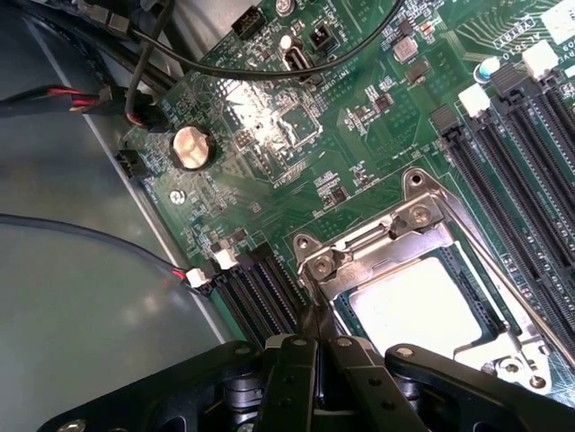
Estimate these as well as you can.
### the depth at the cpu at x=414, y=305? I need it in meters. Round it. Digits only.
0.14

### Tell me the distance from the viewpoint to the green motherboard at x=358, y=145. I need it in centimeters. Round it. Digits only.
15

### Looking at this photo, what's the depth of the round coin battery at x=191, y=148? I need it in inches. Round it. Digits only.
7

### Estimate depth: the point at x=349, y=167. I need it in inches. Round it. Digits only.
6

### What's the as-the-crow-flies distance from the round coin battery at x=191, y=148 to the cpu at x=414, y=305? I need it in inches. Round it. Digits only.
5

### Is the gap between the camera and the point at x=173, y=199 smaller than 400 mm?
yes

